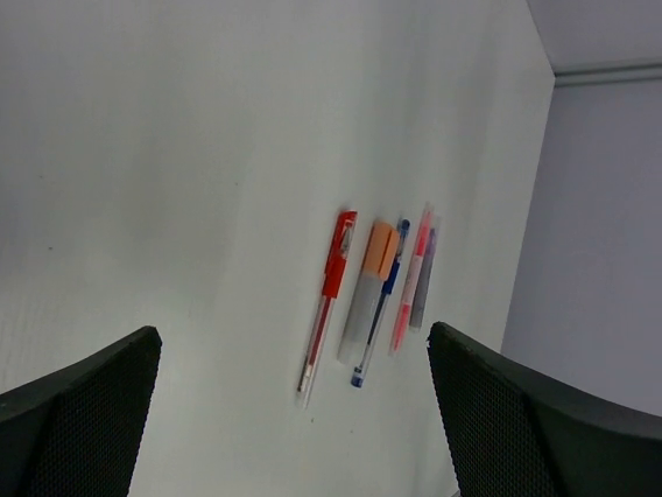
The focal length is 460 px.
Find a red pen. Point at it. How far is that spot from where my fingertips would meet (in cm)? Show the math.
Where the fingertips would meet: at (290, 335), depth ≈ 14.9 cm
Red pen: at (347, 219), depth ≈ 33.4 cm
Forward = object depth − fingertip depth = 33.4 − 14.9 = 18.5 cm
Right of the fingertips ≈ 4.0 cm
Down from the fingertips ≈ -6.1 cm
Total distance = √(forward² + right² + down²) = √(18.5² + 4.0² + (-6.1)²) = 19.9 cm
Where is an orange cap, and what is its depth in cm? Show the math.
Pixel: (384, 239)
Opposite edges: (374, 275), (388, 224)
Size in the image = √((388 − 374)² + (275 − 224)²) = 53 px
Real size ≈ 4.3 cm
Depth = focal length × real size / size in the image = 460 × 4.3 / 53 = 37.3 cm
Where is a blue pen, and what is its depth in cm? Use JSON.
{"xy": [360, 373], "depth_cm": 39.2}
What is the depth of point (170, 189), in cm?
21.8
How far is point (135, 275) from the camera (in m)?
0.212
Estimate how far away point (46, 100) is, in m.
0.169
